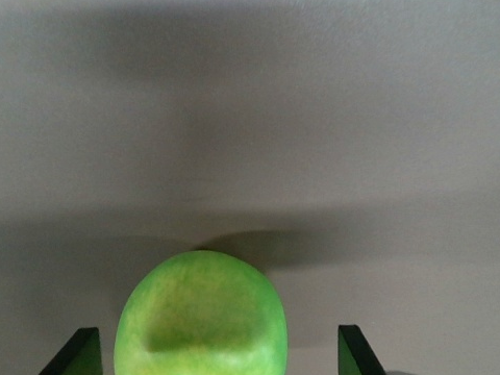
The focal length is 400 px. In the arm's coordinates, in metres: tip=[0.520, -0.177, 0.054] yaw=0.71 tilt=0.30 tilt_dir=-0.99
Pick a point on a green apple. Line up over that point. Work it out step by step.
Green apple: pixel (205, 340)
Where the gripper would land: (220, 325)
Offset right in the picture ≈ -0.005 m
Offset up in the picture ≈ -0.003 m
Picture right, in the arm's axes = (cos(yaw), sin(yaw)) = (cos(0.71), sin(0.71)) = (0.758, 0.652)
Picture up, in the arm's axes = (-sin(yaw), cos(yaw)) = (-0.652, 0.758)
Move = offset right × picture right + offset up × picture up = -0.005 × (0.758, 0.652) + (-0.003) × (-0.652, 0.758) = (-0.002, -0.006) m
Goal = tip + move = (0.520, -0.177) + (-0.002, -0.006) = (0.518, -0.183) m
Distance to move = √((-0.002)² + (-0.006)²) = 0.006 m
Already lined up (within 0.02 m)? 0.006 < 0.02, so yes
